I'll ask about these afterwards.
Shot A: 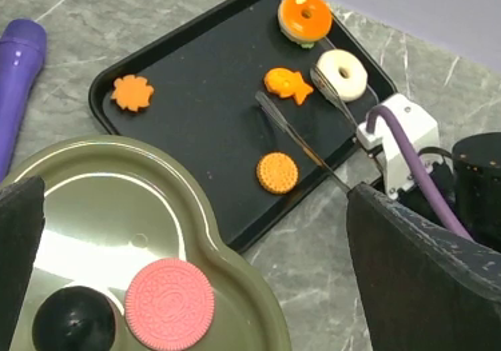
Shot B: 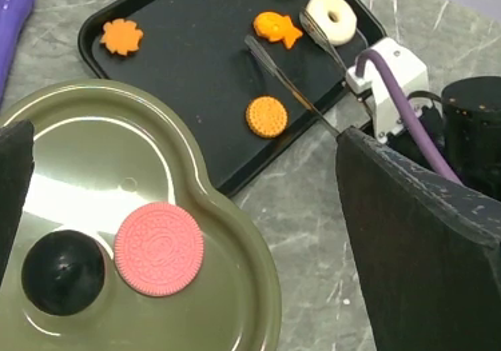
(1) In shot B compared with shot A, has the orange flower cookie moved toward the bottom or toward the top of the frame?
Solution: Toward the top.
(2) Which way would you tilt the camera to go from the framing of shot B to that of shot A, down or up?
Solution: Up.
